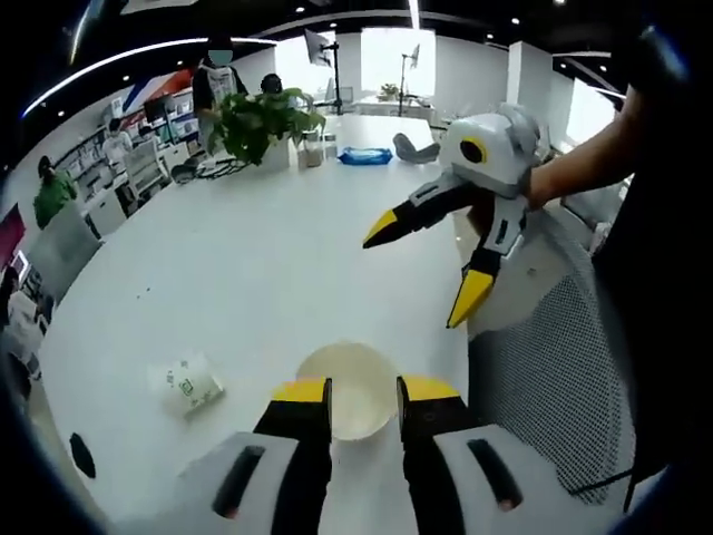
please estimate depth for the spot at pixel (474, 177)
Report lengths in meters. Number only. 0.199
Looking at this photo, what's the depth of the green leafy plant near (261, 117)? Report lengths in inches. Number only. 21.4
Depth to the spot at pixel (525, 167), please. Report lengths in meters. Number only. 0.159
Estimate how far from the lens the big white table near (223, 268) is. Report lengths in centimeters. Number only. 39.1
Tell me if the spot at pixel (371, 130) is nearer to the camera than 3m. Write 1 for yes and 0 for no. 1
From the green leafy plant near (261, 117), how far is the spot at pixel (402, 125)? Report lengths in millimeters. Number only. 1085
